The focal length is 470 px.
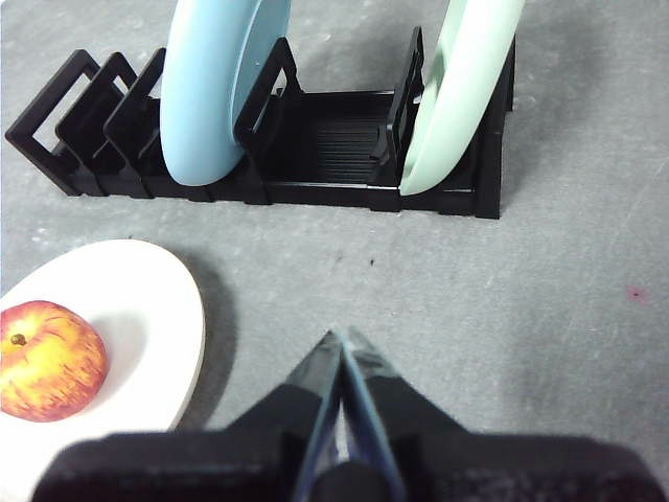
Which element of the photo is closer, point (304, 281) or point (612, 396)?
point (612, 396)

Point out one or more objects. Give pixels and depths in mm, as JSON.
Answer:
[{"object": "red apple", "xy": [47, 361], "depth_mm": 280}, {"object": "yellow plate", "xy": [140, 297], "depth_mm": 360}, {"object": "sage-green plate", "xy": [460, 94], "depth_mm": 214}, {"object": "black plate rack", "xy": [324, 157], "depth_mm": 396}, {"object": "blue plate", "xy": [214, 90], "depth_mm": 276}]

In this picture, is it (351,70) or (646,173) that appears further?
(351,70)

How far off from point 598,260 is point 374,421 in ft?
0.841

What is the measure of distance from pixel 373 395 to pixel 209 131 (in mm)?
246

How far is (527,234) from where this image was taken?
1.025 ft

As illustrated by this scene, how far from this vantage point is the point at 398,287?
0.316m

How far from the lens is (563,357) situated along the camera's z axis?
0.264 metres

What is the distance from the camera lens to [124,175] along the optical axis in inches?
16.55

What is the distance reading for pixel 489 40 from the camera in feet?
0.671

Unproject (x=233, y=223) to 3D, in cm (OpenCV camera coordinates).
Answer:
(-9.0, -2.2, 38.9)

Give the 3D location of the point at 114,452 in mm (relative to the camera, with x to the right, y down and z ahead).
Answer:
(-26, 23, 54)

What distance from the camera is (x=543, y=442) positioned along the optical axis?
5.7 centimetres

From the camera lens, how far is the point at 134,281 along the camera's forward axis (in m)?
0.372

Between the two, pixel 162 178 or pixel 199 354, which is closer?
pixel 199 354

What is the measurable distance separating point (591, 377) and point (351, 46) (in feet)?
1.247

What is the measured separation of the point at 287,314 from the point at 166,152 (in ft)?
0.431

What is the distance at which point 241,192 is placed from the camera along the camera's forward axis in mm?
387
